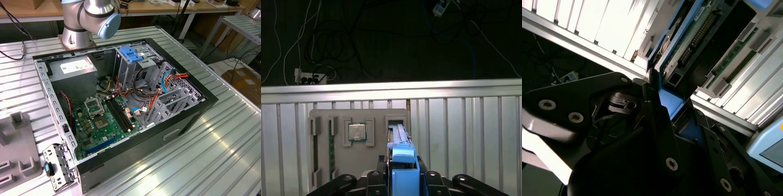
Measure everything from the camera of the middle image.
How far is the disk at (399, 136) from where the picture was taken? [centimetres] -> 18.9
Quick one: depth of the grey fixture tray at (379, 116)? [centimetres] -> 33.7
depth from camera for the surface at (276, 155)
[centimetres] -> 34.3
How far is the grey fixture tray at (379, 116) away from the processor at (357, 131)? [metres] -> 0.053
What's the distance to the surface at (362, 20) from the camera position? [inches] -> 45.8
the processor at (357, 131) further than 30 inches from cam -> no
